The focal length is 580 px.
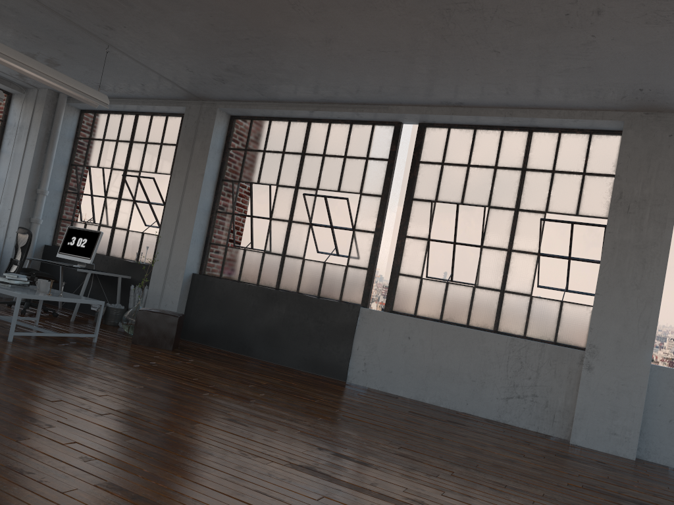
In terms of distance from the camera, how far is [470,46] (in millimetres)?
4958

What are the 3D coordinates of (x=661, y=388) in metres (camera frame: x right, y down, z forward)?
(3.03, 1.12, 5.44)

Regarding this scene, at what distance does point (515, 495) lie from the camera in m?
3.48

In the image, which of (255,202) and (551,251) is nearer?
(551,251)

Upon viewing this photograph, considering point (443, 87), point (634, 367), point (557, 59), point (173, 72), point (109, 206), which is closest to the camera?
point (557, 59)

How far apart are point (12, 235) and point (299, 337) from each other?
16.4 feet

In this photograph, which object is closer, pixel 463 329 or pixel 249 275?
pixel 463 329

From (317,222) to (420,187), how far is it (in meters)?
1.37

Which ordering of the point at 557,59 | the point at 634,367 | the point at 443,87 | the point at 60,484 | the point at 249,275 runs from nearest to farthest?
the point at 60,484, the point at 557,59, the point at 634,367, the point at 443,87, the point at 249,275

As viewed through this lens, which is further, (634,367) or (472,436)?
(634,367)

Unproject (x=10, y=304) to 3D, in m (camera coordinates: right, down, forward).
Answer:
(-4.20, 0.46, 7.52)

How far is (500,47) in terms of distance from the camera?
4867 millimetres

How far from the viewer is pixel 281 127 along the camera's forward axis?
7.81 m

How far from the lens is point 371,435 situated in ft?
14.2

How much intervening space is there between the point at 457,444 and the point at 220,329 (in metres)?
4.00

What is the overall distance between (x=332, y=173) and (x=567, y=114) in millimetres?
2832

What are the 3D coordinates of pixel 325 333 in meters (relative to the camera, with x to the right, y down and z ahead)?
(-0.14, 0.78, 6.98)

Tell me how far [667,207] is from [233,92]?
16.7 feet

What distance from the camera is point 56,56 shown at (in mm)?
7335

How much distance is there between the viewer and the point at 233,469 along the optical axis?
2.97m

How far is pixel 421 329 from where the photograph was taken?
6496 millimetres

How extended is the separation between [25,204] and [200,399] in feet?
20.2

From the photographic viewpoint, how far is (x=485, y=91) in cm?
585
